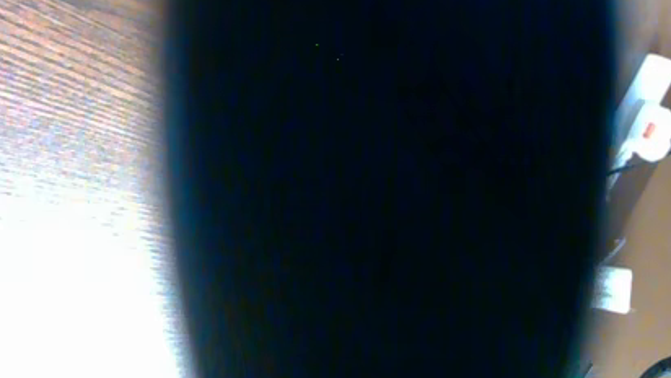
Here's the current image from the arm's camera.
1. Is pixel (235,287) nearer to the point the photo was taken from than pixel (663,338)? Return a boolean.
true
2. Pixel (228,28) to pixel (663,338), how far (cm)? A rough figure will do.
87 cm
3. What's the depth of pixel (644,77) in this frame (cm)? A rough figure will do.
53 cm
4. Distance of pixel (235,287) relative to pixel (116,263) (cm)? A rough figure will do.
5 cm
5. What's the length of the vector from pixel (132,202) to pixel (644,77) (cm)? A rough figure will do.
54 cm
